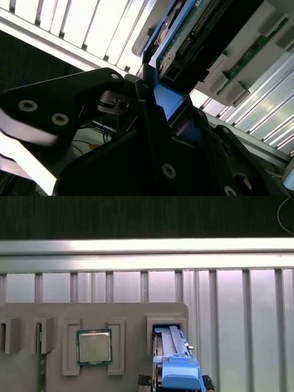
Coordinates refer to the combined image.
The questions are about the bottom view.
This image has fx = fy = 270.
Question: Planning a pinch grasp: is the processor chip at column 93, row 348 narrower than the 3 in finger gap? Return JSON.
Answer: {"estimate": true}

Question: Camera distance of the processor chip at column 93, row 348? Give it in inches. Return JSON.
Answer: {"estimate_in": 11.2}

